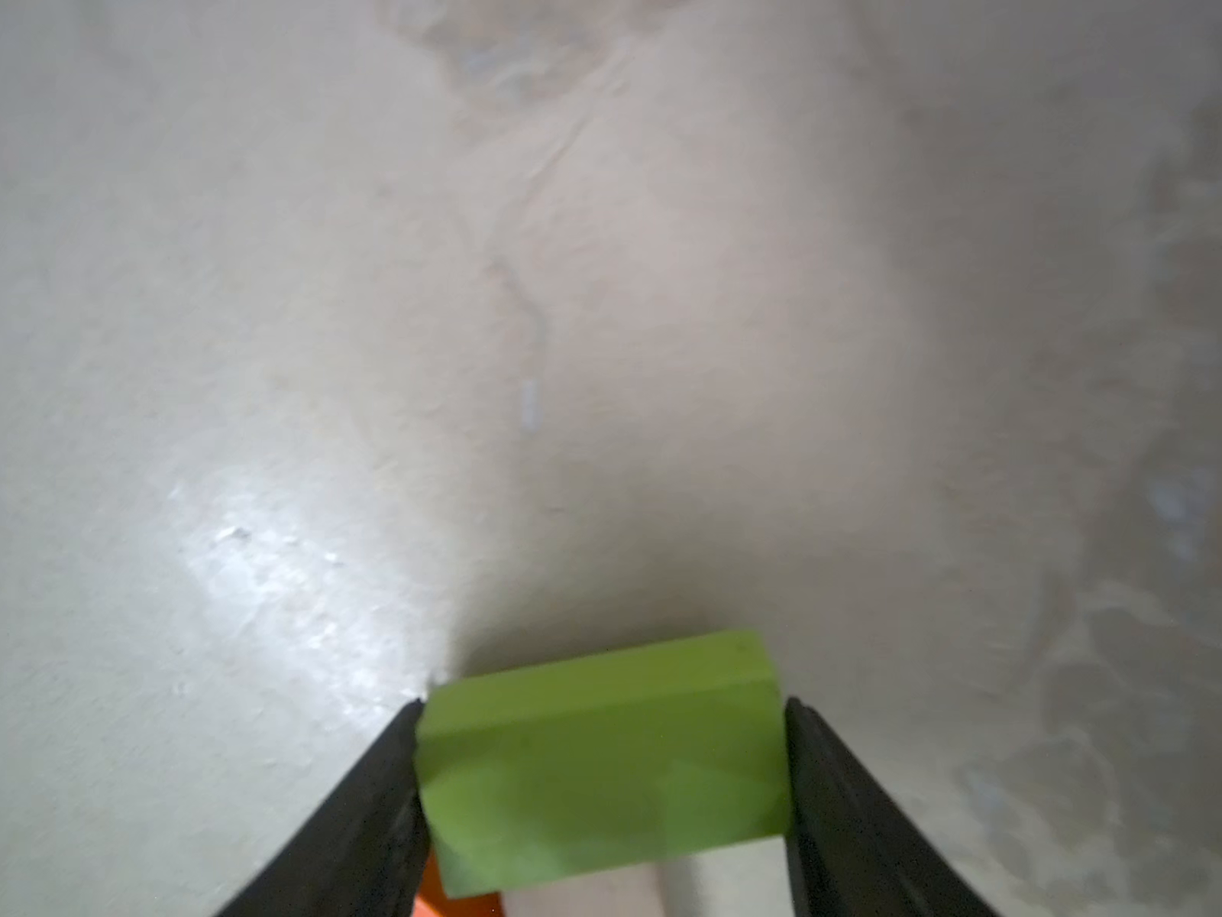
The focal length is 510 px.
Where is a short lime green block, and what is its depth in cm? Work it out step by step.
Position in the image: (615, 759)
Endpoints: (422, 796), (783, 727)
Span in the image = sqrt((783 - 422)^2 + (796 - 727)^2) = 368 px
True span ≈ 5.9 cm
Distance from the camera = focal length * true span / span in the image = 510 * 5.9 / 368 = 8.2 cm
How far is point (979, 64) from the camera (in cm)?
9.7
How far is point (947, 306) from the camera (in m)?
0.102
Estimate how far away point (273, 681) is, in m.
0.103
